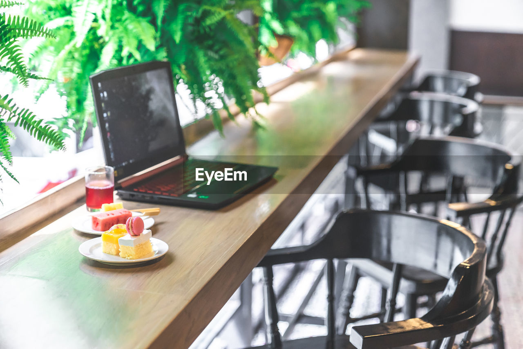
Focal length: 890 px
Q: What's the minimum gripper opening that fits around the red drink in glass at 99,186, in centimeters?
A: about 6.3cm
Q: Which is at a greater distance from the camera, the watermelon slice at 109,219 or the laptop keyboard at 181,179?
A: the laptop keyboard
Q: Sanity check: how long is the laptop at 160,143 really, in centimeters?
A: about 43.5cm
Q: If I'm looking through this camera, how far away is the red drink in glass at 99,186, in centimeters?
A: about 191.7cm
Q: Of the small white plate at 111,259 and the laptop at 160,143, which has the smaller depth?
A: the small white plate
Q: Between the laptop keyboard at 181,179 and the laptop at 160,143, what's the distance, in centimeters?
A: about 11.4cm
